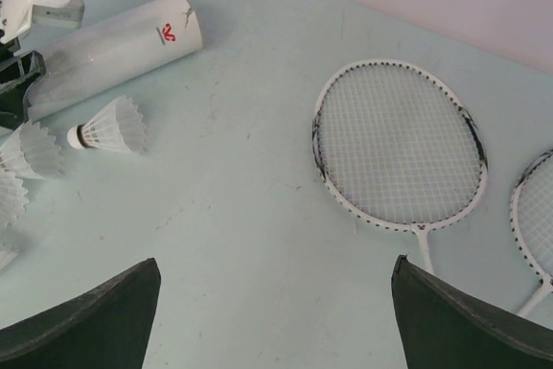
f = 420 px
Input: The white tube vs the white shuttlecock located at (112, 132), closer to tool tip?
Output: the white shuttlecock
